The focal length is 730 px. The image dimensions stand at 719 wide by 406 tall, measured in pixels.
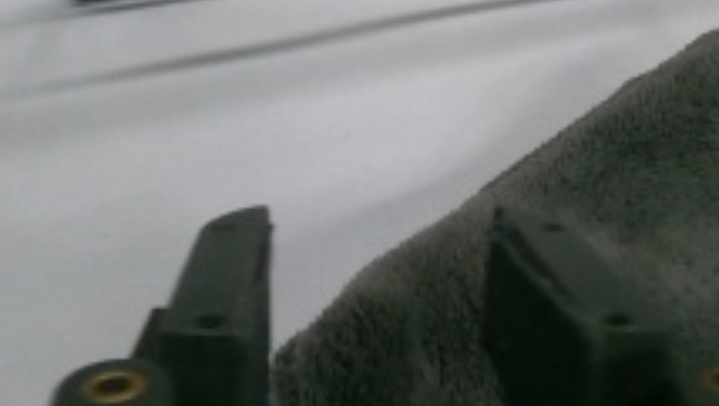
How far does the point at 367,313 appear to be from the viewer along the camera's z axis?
0.13m

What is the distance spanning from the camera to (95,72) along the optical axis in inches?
6.35

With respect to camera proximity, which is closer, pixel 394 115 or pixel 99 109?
pixel 99 109

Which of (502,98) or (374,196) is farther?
(502,98)

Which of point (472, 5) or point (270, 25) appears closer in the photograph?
point (270, 25)

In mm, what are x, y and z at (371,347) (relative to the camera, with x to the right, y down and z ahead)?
(2, 24, 123)

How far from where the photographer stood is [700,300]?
142mm

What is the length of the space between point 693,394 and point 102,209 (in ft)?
0.37

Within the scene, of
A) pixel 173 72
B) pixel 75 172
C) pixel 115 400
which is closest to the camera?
pixel 115 400

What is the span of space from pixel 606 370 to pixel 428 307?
0.202ft

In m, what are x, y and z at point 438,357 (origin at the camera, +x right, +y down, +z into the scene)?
(0.013, 0.027, 0.126)

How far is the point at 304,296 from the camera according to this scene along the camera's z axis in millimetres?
145

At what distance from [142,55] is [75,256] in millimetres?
54

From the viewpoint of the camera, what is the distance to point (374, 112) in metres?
0.18

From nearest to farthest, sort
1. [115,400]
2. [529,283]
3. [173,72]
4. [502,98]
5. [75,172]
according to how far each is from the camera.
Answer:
[115,400], [529,283], [75,172], [173,72], [502,98]

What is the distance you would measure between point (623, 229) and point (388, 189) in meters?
0.05

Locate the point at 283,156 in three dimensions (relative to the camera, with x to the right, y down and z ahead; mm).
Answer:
(-17, -11, 165)

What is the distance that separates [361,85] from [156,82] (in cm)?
5.0

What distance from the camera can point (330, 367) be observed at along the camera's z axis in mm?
119

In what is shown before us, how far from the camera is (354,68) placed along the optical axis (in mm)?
185

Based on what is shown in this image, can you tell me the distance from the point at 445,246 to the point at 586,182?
0.03 m

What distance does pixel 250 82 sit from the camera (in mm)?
173

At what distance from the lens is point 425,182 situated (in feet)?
0.57
